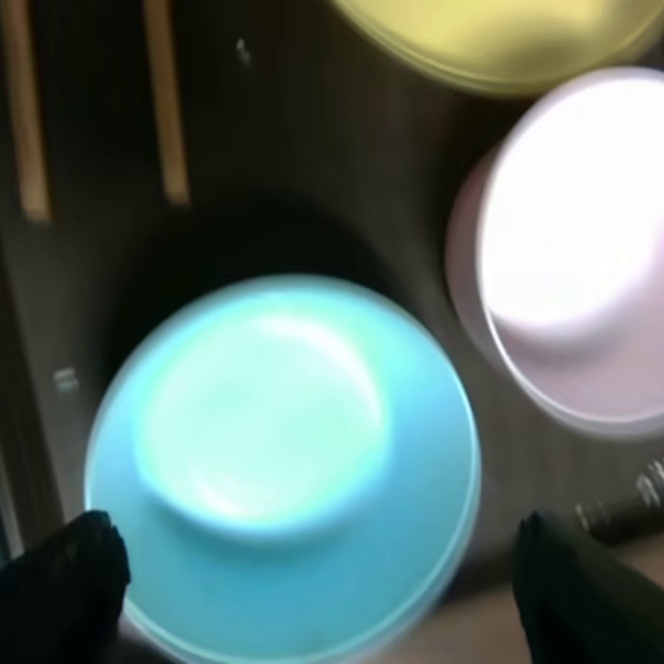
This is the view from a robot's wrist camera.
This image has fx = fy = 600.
The yellow plate seen at [497, 47]: left or right of the hand? -> right
Approach-axis distance from fingertips to the yellow plate seen at [497, 47], please. I need it in inches. Leave out the unit. -> 7.1
By how much, and which way, is the light blue bowl seen at [283, 460] off to the side of the gripper? I need it in inches. Leave out the unit. Count left as positive. -> +0.4
Which way, up or down in its own camera frame, should the end effector shift to point directly at the yellow plate seen at [497, 47]? -> up
